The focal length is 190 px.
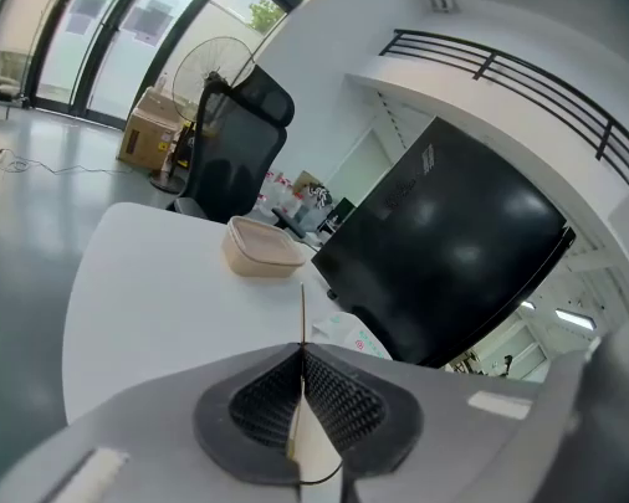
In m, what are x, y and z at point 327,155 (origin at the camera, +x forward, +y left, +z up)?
(3.115, -0.248, 1.692)

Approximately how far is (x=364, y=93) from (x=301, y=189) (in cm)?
195.9

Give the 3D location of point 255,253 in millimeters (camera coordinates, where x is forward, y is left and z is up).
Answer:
(300, 97, -4)

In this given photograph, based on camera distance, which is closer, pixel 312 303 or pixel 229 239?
pixel 229 239

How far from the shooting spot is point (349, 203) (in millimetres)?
3862

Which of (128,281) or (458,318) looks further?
(458,318)

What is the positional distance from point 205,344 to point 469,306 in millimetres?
420

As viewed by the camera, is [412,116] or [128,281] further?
[412,116]

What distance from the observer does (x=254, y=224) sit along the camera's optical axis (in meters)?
0.370

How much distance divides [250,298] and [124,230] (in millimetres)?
219

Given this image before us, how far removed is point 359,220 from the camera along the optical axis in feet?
1.381

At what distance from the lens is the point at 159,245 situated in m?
0.226

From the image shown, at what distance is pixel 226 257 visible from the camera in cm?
30.5

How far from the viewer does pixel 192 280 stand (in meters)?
0.228

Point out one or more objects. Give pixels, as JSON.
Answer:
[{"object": "star stick", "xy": [303, 314]}]

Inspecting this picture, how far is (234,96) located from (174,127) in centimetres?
146.5

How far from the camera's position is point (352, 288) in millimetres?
422

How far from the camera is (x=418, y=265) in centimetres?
34.7
